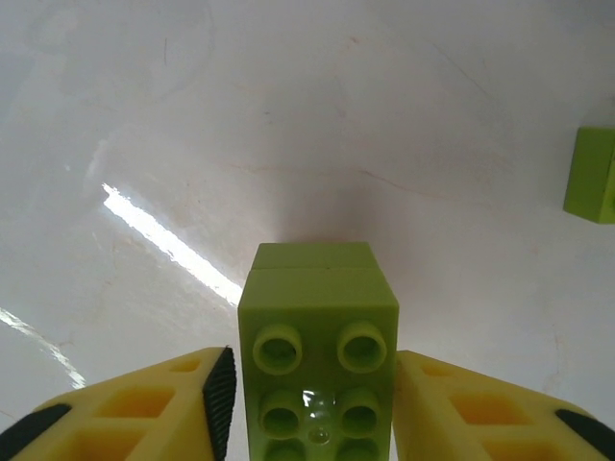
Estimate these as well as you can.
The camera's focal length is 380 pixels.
If the aim is to nudge the lime-green square lego brick at (349, 254) so it ends up further from the separate lime-green lego brick at (590, 194), should the gripper contact the lime-green square lego brick at (349, 254) on its left or right side from the camera's perspective?
Right.
If the lime-green square lego brick at (349, 254) and the separate lime-green lego brick at (590, 194) were swept rightward together in the camera's view, which of the lime-green square lego brick at (349, 254) or the separate lime-green lego brick at (590, 194) would be at the back, liable to be bumped from behind?
The lime-green square lego brick.
